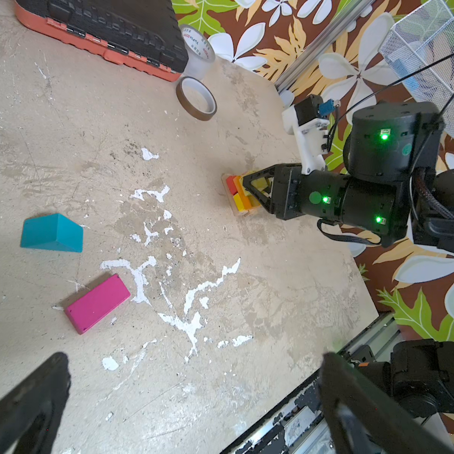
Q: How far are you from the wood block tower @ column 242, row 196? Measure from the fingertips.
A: Around 0.37 meters.
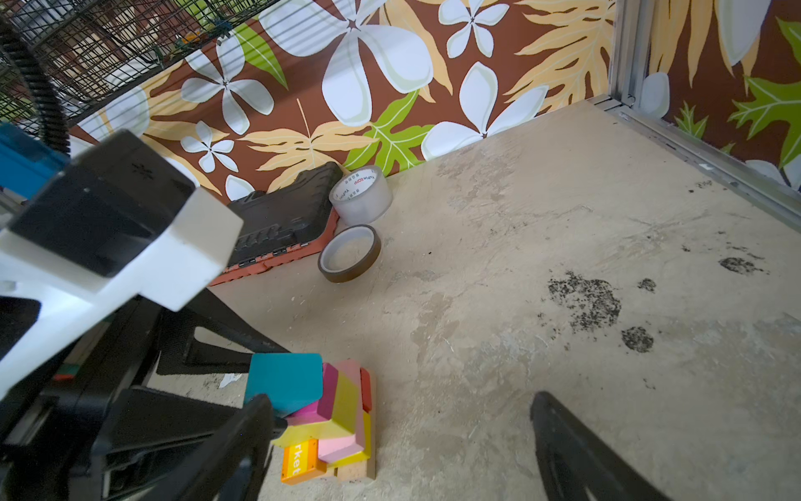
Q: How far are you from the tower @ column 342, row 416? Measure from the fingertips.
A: Around 0.11 meters.
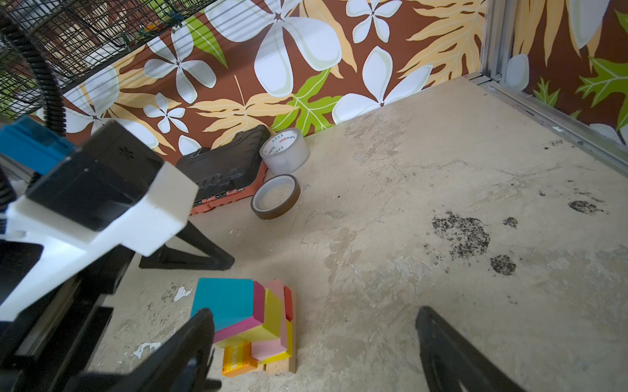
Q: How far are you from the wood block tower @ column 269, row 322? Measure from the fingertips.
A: Around 0.11 meters.
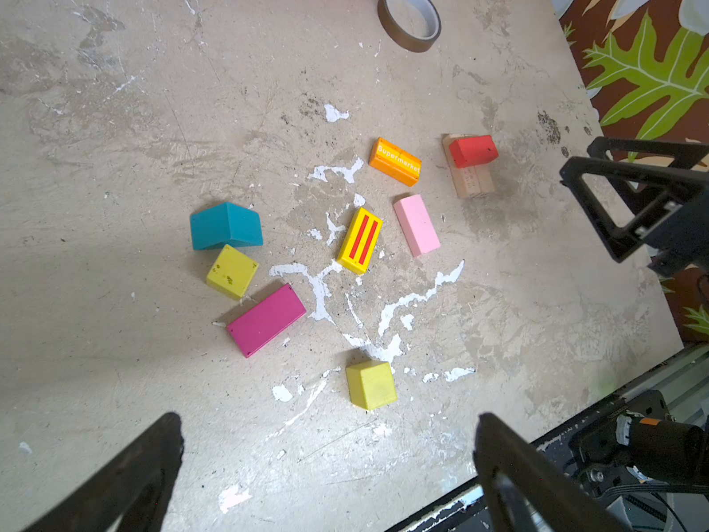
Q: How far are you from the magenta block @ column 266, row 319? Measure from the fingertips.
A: Around 0.16 meters.
